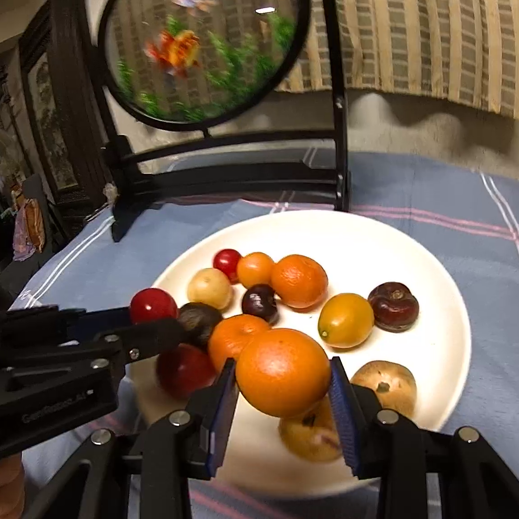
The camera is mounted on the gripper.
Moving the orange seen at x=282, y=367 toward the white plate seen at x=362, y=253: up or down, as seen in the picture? up
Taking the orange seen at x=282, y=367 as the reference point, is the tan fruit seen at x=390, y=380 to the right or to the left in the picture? right
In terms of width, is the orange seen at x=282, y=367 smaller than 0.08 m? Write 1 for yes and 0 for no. 1
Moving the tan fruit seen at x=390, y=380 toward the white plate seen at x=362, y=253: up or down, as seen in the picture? up
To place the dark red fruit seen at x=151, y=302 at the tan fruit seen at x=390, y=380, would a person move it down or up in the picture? down
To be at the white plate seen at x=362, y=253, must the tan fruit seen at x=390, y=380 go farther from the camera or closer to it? farther
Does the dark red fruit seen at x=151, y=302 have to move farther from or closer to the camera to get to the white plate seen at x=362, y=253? farther
